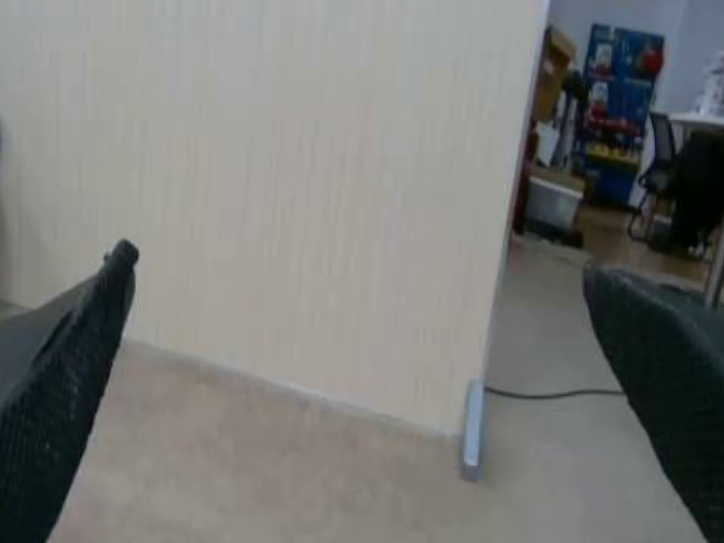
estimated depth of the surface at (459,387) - 115.1 cm
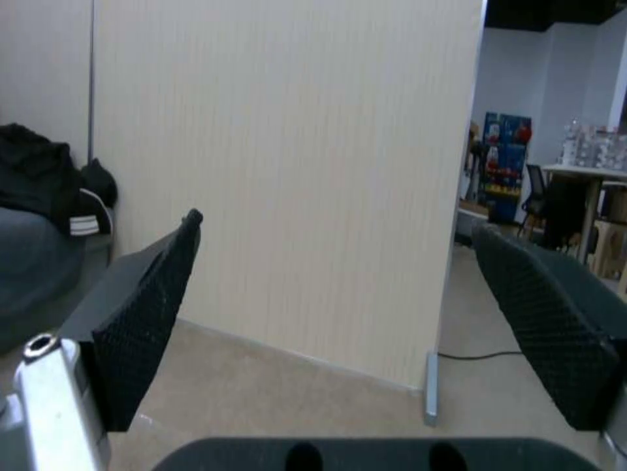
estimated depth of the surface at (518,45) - 595.0 cm
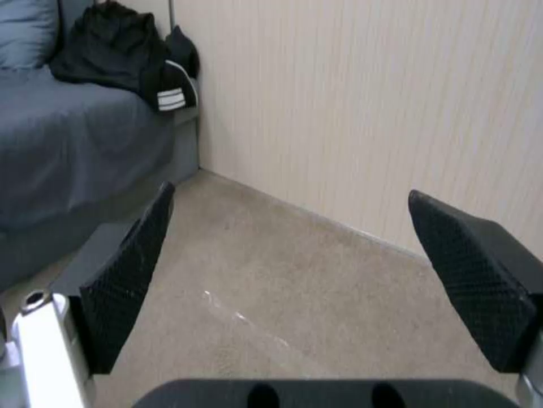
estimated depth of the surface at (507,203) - 62.5 cm
